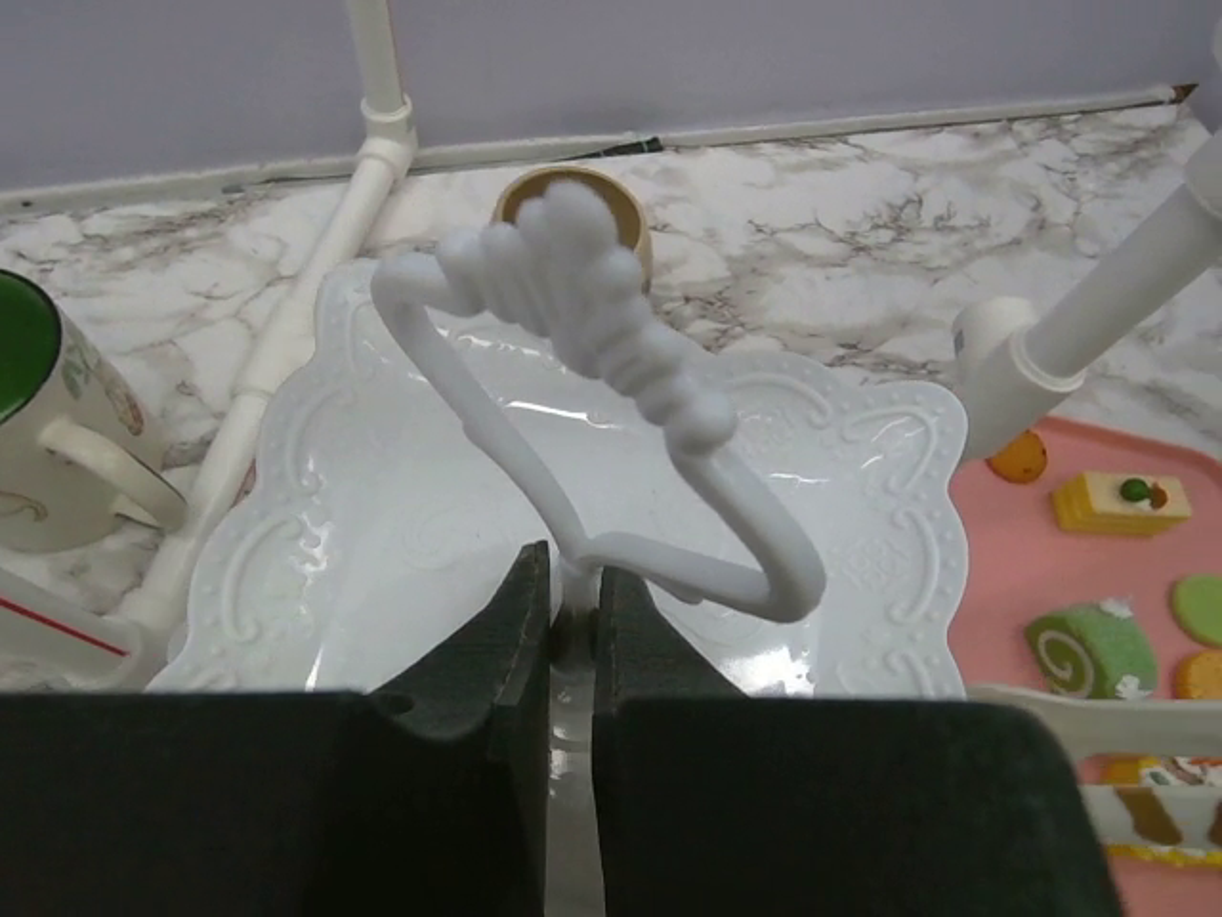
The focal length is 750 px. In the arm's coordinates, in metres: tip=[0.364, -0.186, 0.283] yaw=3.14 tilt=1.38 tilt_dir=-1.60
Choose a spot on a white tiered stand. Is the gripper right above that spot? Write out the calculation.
White tiered stand: pixel (382, 516)
Where the gripper would land: (583, 562)
Offset right in the image ≈ -0.043 m
Offset up in the image ≈ 0.013 m
Image right, in the arm's axes = (cos(yaw), sin(yaw)) = (cos(3.14), sin(3.14)) = (-1.000, 0.002)
Image up, in the arm's axes = (-sin(yaw), cos(yaw)) = (-0.002, -1.000)
Move = offset right × image right + offset up × image up = -0.043 × (-1.000, 0.002) + 0.013 × (-0.002, -1.000) = (0.043, -0.013) m
Goal = tip + move = (0.364, -0.186) + (0.043, -0.013) = (0.407, -0.199) m
Distance to move = √(0.043² + (-0.013)²) = 0.045 m
Lined up (within 0.02 m)? 0.045 ≥ 0.02, so no
